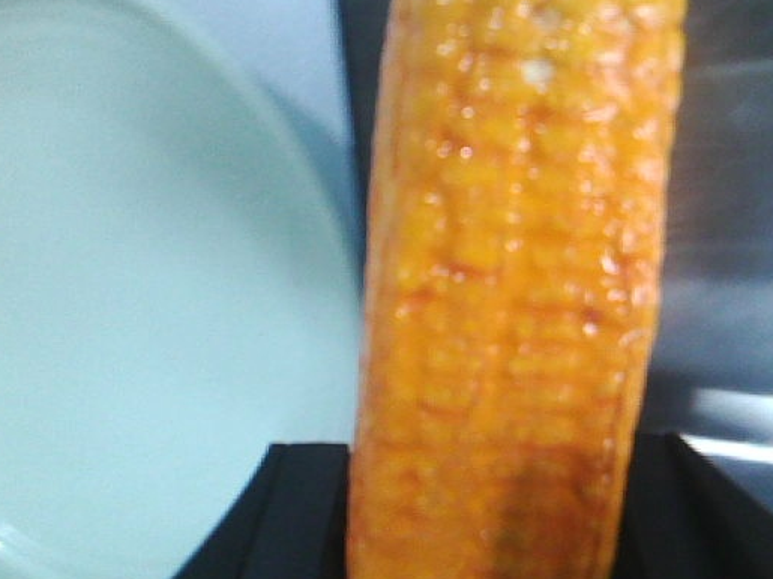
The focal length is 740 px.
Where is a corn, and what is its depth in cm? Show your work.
Position in the image: (532, 75)
Endpoints: (367, 300), (655, 323)
Span in pixels = sqrt((655 - 367)**2 + (323 - 300)**2) = 289 px
Physical span ~ 3.4 cm
Depth = focal length * physical span / span in pixels = 740 * 3.4 / 289 = 8.7 cm
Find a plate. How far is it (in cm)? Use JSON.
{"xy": [171, 308], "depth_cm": 20.5}
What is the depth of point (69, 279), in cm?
21.2
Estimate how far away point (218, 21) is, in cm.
18.8
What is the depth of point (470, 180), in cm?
8.1
